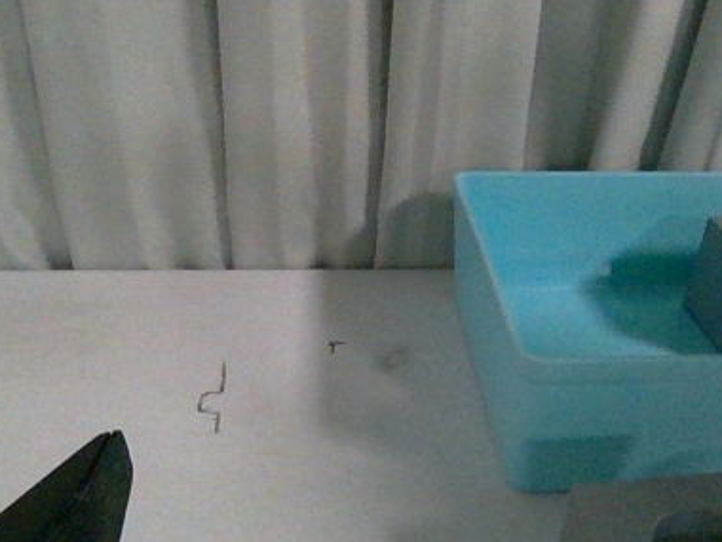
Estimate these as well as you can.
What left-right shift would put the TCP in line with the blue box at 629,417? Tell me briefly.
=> It comes to 5.4 inches right.
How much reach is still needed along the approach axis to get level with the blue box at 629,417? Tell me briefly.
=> Roughly 9.1 inches ahead of the tips.
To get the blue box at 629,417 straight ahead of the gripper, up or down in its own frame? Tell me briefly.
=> Move down.
